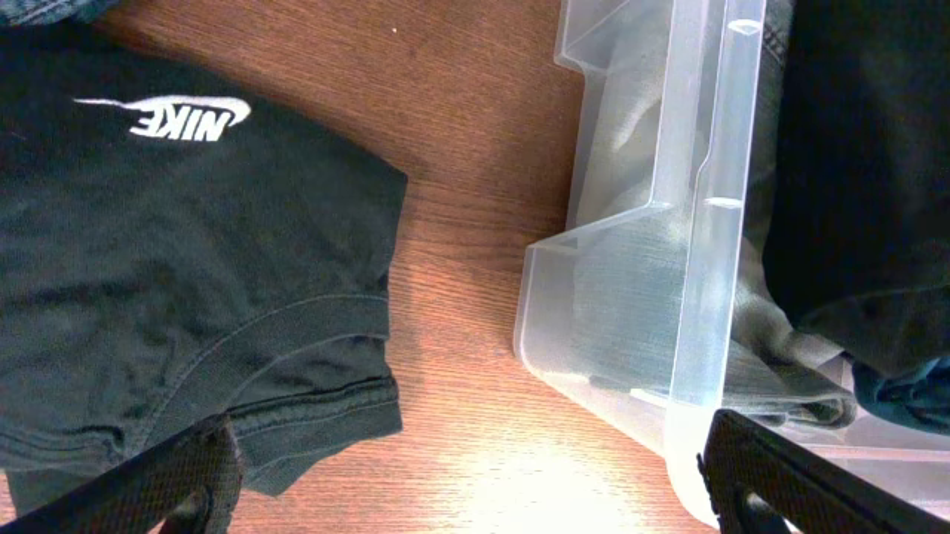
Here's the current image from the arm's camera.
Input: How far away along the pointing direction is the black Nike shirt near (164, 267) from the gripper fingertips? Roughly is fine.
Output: Still 0.08 meters.
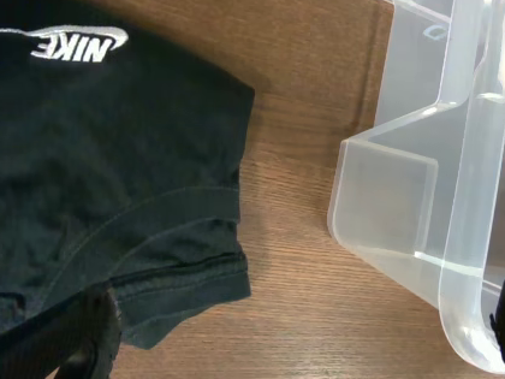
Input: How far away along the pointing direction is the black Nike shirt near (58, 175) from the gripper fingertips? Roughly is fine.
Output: Still 0.08 meters.
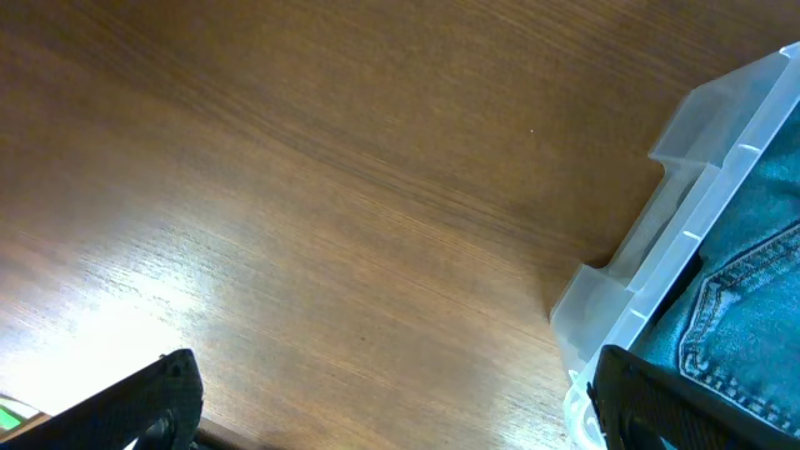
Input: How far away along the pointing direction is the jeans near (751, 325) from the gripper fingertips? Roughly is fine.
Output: Still 0.11 meters.
